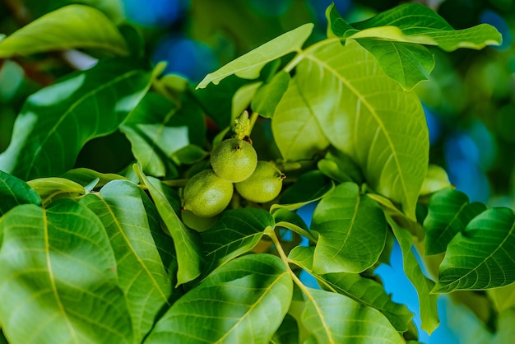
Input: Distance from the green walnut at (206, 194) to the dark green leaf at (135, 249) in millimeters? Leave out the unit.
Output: 65
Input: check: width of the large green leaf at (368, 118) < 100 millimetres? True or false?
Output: True.
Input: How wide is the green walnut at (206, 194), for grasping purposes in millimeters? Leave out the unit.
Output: 27
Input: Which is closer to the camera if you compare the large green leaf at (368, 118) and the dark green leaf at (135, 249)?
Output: dark green leaf
